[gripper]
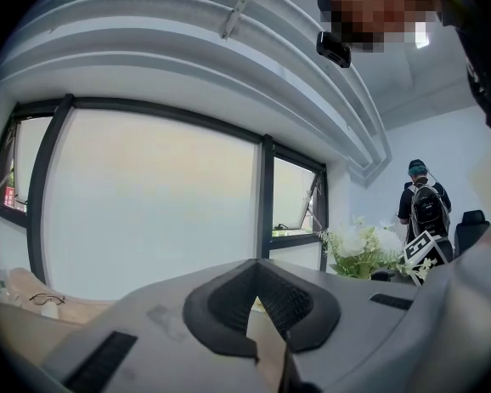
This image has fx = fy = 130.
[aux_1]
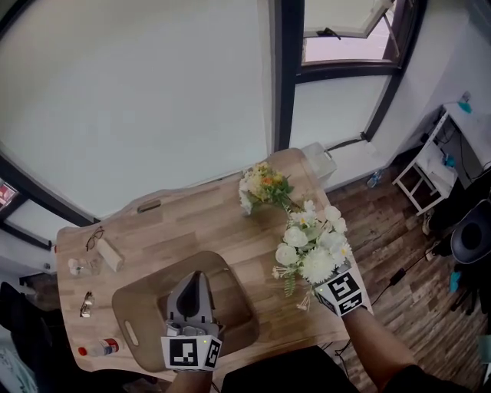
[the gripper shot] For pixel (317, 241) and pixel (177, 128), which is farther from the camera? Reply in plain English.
Pixel (317, 241) sits farther back.
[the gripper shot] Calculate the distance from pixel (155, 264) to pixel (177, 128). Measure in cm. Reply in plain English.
It comes to 87.0 centimeters.
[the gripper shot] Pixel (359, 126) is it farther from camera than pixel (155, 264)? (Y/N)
Y
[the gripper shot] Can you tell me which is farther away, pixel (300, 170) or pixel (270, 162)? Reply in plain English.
The more distant is pixel (300, 170).
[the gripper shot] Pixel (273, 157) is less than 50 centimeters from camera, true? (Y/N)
N
